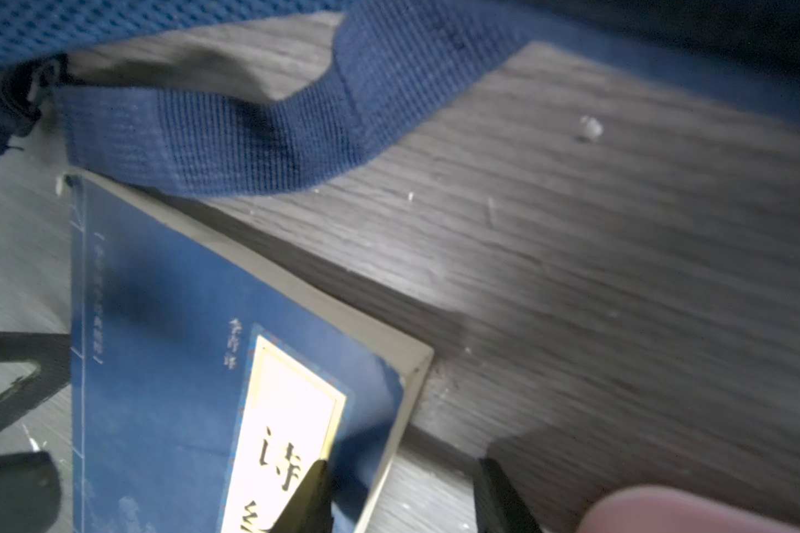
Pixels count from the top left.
How far is the navy book from my fingertips? Tell me briefly.

Roughly 55mm.

to point at the strap @ (x=184, y=143) how must the gripper move in left right and up down
Tell me briefly.

Translate 58mm left and 72mm up.

please estimate depth for the strap @ (x=184, y=143)
Tell me briefly.

92mm.

